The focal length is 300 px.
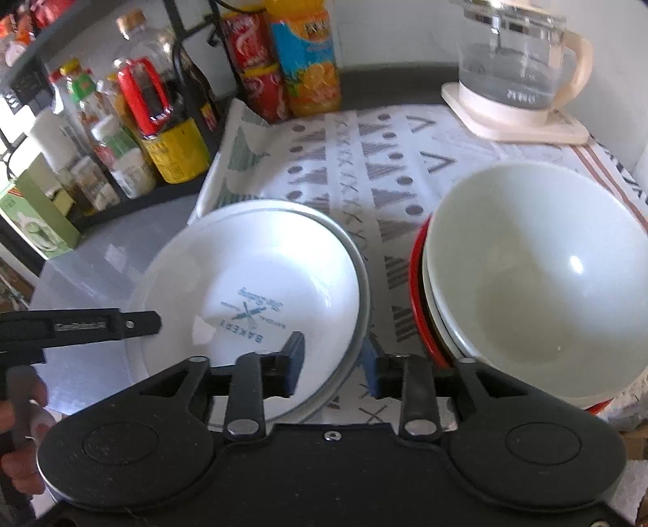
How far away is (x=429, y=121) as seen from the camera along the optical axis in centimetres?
38.3

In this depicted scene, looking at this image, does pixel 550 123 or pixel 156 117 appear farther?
pixel 550 123

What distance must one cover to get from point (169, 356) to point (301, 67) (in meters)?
0.395

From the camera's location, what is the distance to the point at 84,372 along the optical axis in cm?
25.2

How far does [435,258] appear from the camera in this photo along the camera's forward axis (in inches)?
5.79

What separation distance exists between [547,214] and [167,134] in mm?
392

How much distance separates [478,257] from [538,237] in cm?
5.6

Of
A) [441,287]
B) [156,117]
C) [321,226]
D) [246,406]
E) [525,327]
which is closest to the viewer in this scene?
[246,406]

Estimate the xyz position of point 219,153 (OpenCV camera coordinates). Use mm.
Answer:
(-138, -140, 328)

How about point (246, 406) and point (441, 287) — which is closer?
point (246, 406)

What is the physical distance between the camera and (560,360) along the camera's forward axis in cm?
15.4

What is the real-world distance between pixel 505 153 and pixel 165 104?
435mm

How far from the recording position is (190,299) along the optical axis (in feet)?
0.832

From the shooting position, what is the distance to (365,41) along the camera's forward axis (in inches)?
15.80

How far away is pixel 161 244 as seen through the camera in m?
0.338

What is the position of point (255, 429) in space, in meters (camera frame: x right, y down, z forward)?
(-0.016, 0.033, 0.054)

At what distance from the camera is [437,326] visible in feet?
0.456

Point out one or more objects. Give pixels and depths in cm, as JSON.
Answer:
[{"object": "orange juice bottle", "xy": [308, 61], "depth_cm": 34.9}, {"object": "pale bowl", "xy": [535, 276], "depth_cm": 19.1}, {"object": "red-rimmed bowl", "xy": [417, 284], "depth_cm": 16.2}]
